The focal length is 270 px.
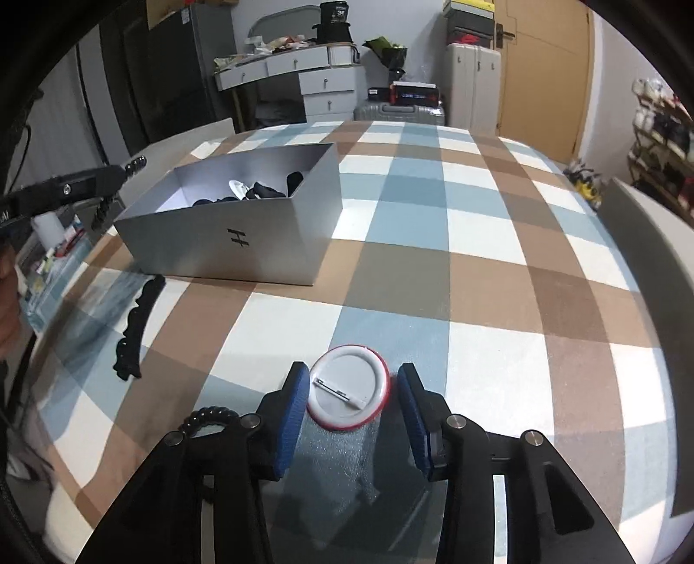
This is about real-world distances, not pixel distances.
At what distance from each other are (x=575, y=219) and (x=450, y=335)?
23.6 centimetres

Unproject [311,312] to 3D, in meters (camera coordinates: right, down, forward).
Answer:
(-0.025, 0.007, 0.157)

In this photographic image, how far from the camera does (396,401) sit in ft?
0.392

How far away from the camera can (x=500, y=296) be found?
155 millimetres

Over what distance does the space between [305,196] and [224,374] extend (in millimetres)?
108

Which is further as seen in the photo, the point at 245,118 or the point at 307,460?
the point at 245,118

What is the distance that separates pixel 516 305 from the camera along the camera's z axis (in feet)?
0.490

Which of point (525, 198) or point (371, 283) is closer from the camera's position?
point (371, 283)

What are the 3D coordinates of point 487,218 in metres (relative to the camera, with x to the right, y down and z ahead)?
(0.120, -0.074, 0.211)

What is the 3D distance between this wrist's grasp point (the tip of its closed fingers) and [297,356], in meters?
0.034

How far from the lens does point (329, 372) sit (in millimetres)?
130

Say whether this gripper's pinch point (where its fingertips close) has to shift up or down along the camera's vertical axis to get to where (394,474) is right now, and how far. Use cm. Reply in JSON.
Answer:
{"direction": "down", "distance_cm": 3.9}

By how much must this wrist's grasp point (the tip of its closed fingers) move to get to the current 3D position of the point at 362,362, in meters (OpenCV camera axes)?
(0.003, -0.006, 0.002)

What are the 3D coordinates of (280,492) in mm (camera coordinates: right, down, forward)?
(-33, 85, 93)

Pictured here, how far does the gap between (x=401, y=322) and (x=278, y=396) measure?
8.3 cm

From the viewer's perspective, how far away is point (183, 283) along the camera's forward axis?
0.184 m

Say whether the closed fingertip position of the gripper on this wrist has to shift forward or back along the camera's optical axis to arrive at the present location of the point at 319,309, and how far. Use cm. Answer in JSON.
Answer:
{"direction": "forward", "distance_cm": 2.9}

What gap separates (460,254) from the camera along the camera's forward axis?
18.2 centimetres

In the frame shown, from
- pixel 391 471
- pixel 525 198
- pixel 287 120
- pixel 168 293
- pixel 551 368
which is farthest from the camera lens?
pixel 287 120

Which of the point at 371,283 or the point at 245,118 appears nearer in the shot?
the point at 371,283

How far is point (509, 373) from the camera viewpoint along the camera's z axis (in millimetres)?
121

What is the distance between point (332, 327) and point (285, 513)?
10.1 cm

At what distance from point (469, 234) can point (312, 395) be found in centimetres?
16.7

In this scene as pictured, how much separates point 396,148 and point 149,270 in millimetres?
341

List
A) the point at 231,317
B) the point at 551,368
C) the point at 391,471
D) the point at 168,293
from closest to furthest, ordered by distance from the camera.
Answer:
1. the point at 391,471
2. the point at 551,368
3. the point at 231,317
4. the point at 168,293

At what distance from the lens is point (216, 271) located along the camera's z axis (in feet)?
0.572

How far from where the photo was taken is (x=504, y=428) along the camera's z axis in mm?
104
